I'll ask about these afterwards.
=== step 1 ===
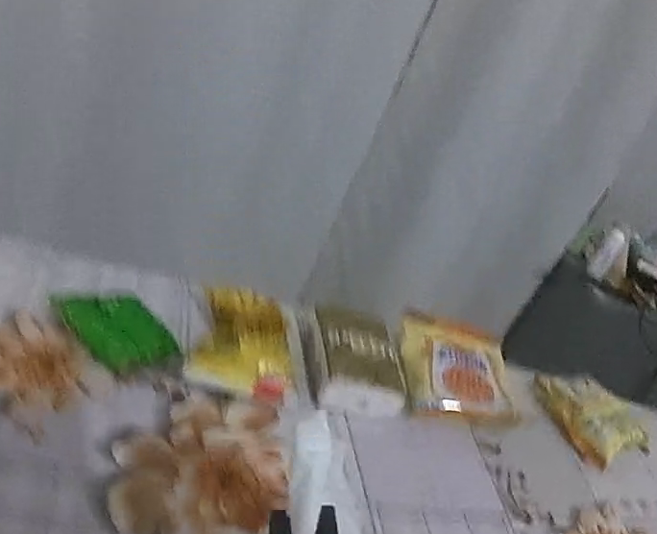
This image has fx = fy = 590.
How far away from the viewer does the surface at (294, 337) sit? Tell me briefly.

Depth: 39.3cm.

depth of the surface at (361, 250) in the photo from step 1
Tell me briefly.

103.5cm from the camera.

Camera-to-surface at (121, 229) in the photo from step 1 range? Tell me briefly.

Maybe 95.1cm.

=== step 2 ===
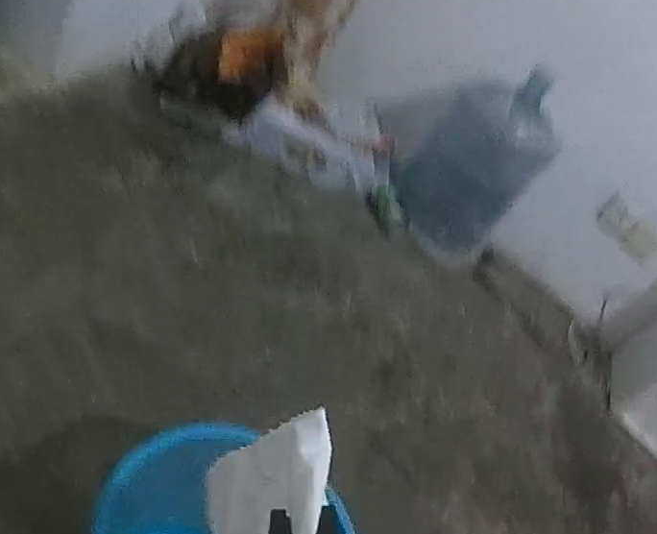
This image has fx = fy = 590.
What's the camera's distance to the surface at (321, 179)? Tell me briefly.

That's 129.1cm.

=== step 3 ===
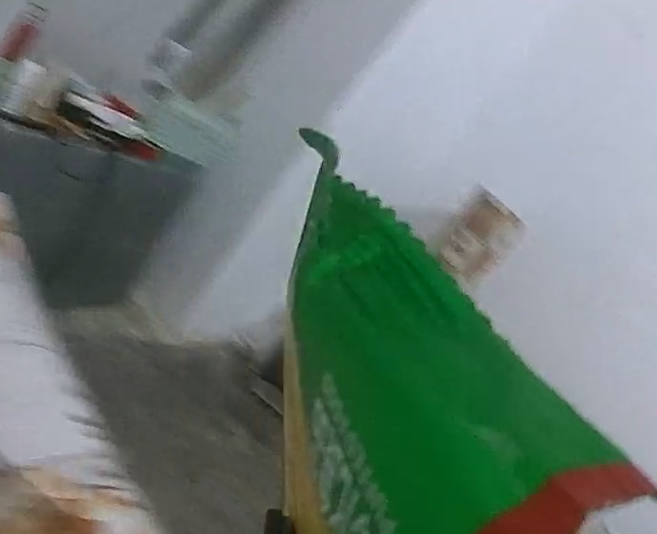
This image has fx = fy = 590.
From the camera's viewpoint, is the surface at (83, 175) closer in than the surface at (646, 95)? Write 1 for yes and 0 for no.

1

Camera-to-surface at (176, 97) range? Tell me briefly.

It's about 126.2cm away.

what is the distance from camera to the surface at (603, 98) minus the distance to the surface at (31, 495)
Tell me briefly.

Roughly 133.0cm farther from the camera.

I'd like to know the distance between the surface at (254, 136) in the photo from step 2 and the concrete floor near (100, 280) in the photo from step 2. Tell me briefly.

Approximately 52.5cm.

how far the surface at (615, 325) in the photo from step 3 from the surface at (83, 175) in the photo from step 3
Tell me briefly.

That's roughly 139.0cm.

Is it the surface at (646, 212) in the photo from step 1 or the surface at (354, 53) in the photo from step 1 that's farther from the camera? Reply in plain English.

Looks like the surface at (646, 212) in the photo from step 1.

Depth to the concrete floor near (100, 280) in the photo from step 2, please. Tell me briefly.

I'd say 84.1cm.

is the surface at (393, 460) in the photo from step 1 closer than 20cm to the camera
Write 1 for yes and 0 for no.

0

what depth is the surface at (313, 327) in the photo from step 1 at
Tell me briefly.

Maybe 38.4cm.

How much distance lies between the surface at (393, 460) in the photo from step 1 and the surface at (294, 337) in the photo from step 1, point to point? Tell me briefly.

Roughly 10.7cm in a straight line.

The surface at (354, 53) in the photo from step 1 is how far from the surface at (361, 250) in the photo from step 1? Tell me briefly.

Just about 34.1cm.

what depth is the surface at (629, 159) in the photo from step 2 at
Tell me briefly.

The depth is 128.6cm.

